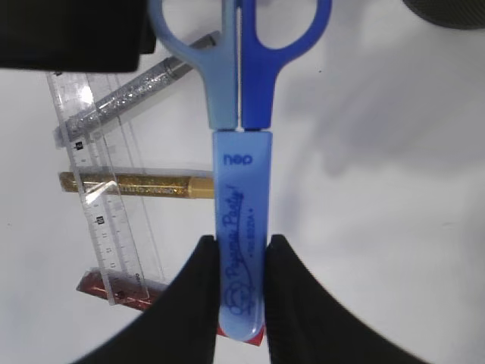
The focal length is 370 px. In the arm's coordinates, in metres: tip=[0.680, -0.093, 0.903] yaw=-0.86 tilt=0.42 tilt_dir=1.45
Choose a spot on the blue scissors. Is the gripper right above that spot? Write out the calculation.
Blue scissors: at (241, 153)
Going straight down, the gripper lands at: (240, 246)
Gap right in the picture ≈ 0.005 m
Gap up in the picture ≈ 0.032 m
Picture right, in the arm's axes = (cos(yaw), sin(yaw)) = (cos(-0.86), sin(-0.86)) = (0.652, -0.758)
Picture up, in the arm's axes = (-sin(yaw), cos(yaw)) = (0.758, 0.652)
Move = gap right × picture right + gap up × picture up = 0.005 × (0.652, -0.758) + 0.032 × (0.758, 0.652) = (0.028, 0.017) m
Target = tip + move = (0.680, -0.093) + (0.028, 0.017) = (0.708, -0.076) m
Length of the move = √(0.028² + 0.017²) = 0.033 m
Lined up (within 0.02 m)? 0.033 ≥ 0.02, so no
